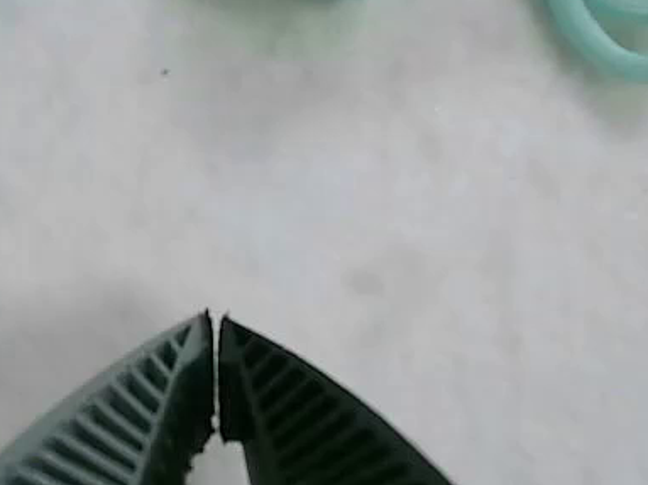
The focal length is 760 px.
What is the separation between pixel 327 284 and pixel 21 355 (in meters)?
0.070

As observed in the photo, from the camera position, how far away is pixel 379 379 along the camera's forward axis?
0.576 feet

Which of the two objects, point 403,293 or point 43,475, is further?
point 403,293

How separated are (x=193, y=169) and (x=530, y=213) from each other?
0.079m

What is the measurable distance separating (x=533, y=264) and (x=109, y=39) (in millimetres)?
113

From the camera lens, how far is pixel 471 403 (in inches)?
7.01

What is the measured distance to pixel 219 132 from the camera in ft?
0.578

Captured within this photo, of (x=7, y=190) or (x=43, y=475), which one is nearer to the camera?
(x=43, y=475)

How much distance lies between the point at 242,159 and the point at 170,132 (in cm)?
1.8

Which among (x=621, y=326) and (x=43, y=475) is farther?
(x=621, y=326)

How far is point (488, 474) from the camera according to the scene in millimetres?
177

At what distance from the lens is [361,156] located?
0.590 feet

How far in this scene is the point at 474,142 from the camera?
0.603 feet

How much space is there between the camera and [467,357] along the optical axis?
0.179 metres

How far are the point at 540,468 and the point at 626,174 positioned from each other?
71 millimetres

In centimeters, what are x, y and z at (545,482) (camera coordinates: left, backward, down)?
(-4.9, -17.8, 5.3)

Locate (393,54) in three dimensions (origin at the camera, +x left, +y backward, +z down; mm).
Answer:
(-17, -184, -45)

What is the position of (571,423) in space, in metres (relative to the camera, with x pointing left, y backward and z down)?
(-0.055, -0.180, 0.040)

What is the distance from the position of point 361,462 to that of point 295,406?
1.5 centimetres

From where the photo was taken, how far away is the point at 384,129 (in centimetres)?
18.1

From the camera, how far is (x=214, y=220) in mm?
174
